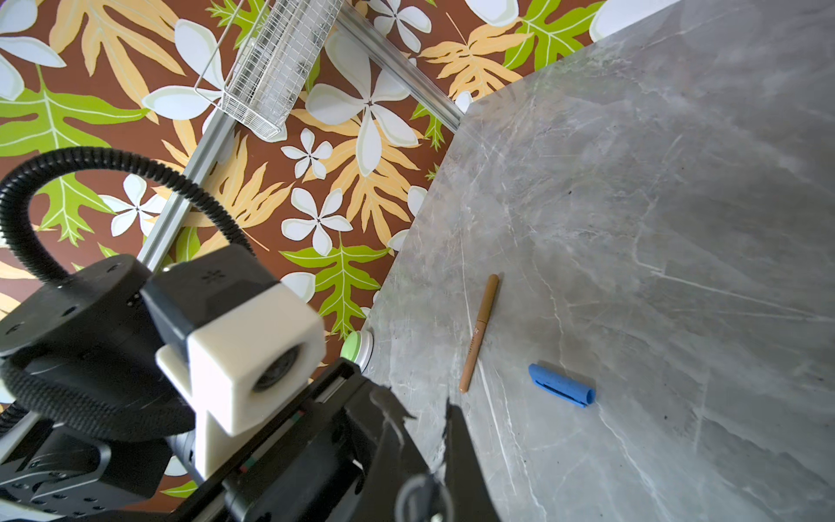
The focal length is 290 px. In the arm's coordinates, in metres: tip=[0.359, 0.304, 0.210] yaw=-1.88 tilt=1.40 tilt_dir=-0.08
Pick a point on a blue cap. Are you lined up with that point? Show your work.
Blue cap: at (561, 392)
Spot straight below the gripper: (666, 503)
Gap right in the image ≈ -0.037 m
Gap up in the image ≈ 0.076 m
Image right, in the arm's axes = (cos(yaw), sin(yaw)) = (cos(-1.88), sin(-1.88)) = (-0.304, -0.953)
Image up, in the arm's axes = (-sin(yaw), cos(yaw)) = (0.953, -0.304)
Move = gap right · image right + gap up · image up = -0.037 · (-0.304, -0.953) + 0.076 · (0.953, -0.304) = (0.084, 0.012) m
Target = tip + move = (0.359, 0.304) + (0.084, 0.012) = (0.443, 0.316) m
Distance to move = √(0.084² + 0.012²) = 0.085 m
Lined up (within 0.02 m)? 0.085 ≥ 0.02, so no
